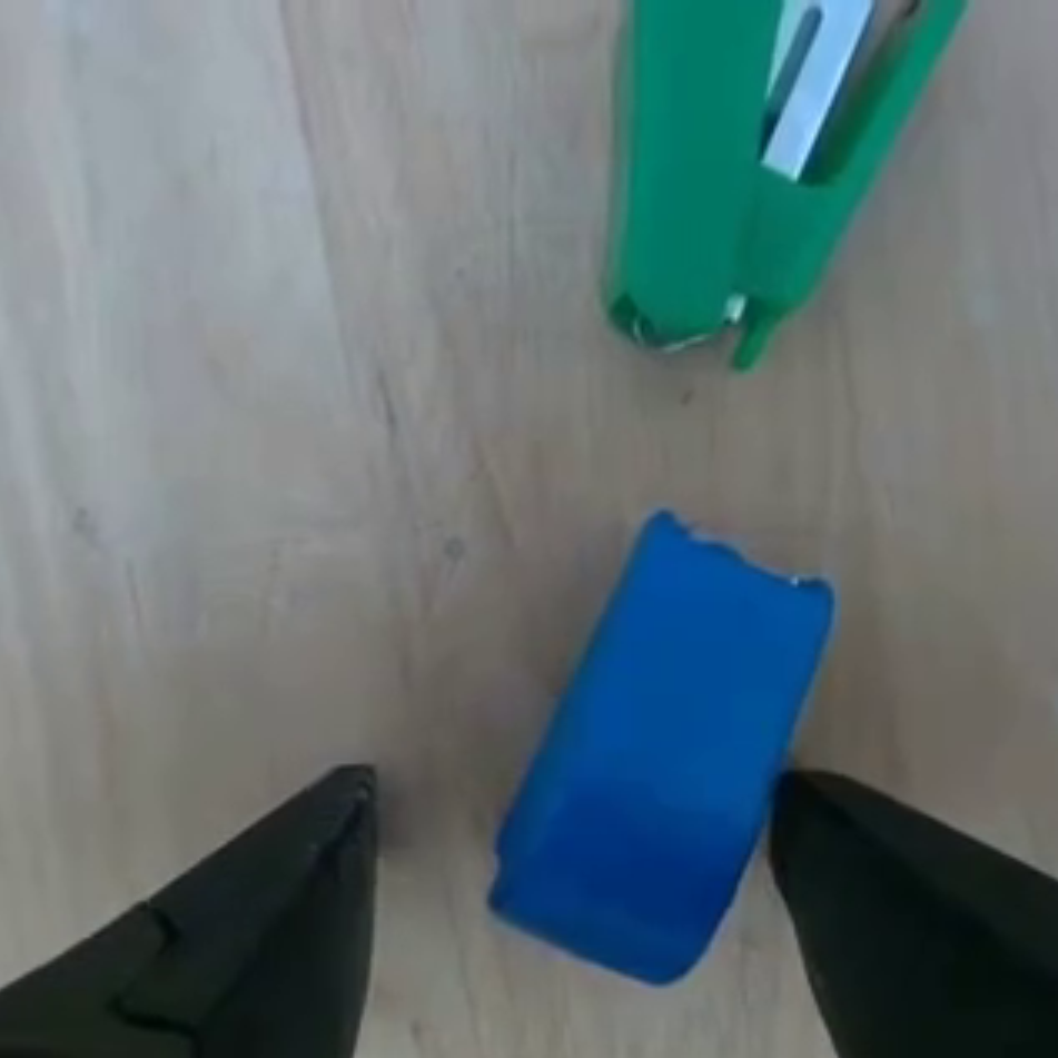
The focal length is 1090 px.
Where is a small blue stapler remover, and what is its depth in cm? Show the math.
Position in the image: (669, 749)
Endpoints: (576, 957), (749, 562)
Size in pixels = sqrt((749 - 576)**2 + (957 - 562)**2) = 431 px
Physical size ~ 3.6 cm
Depth = focal length * physical size / size in pixels = 1090 * 3.6 / 431 = 9.1 cm
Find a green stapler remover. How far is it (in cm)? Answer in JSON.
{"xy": [769, 168], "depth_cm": 8.8}
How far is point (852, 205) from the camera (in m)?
0.09
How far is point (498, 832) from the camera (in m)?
0.11
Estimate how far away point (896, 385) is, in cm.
10.3
